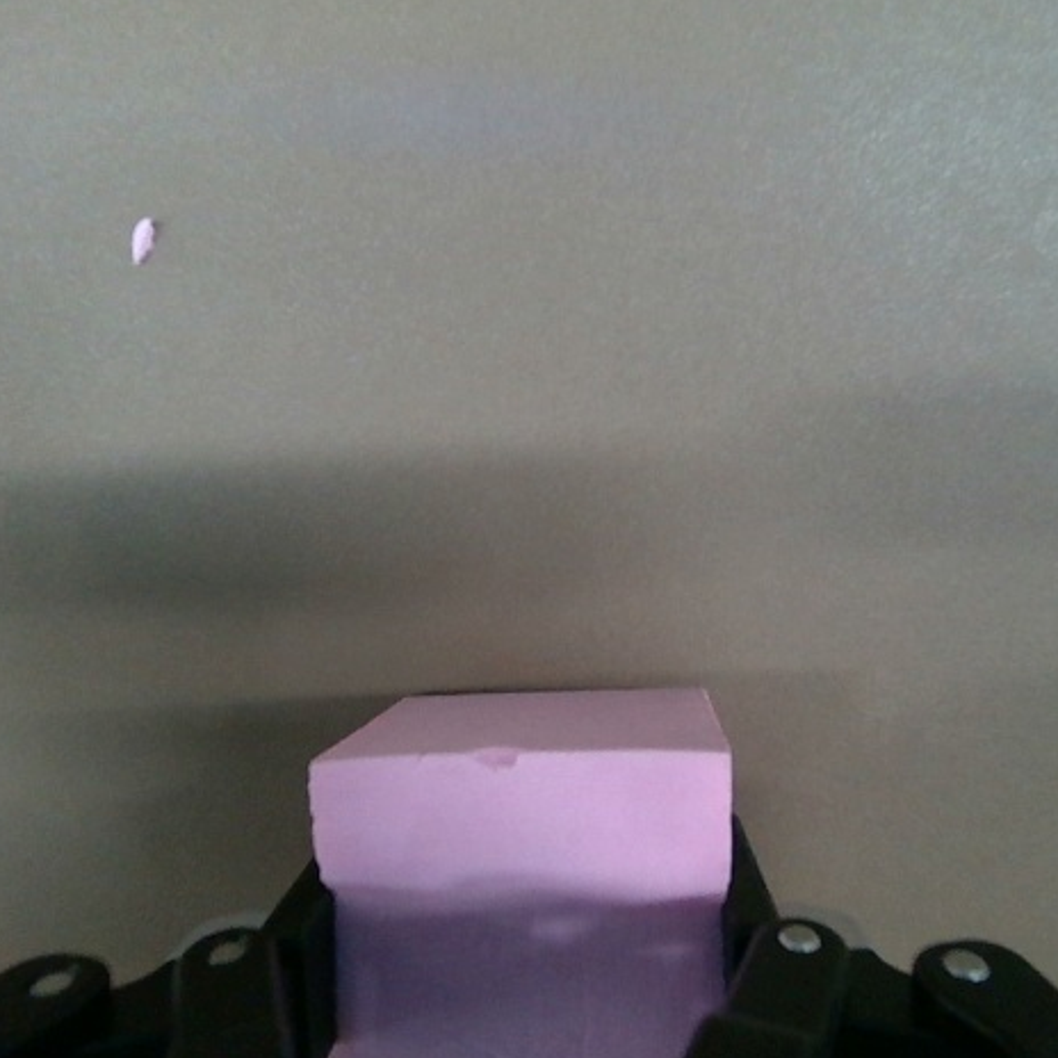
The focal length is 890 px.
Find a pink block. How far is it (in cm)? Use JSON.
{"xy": [525, 849], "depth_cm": 12.5}
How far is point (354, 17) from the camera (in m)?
0.158
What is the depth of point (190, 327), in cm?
17.2
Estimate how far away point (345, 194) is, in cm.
16.5
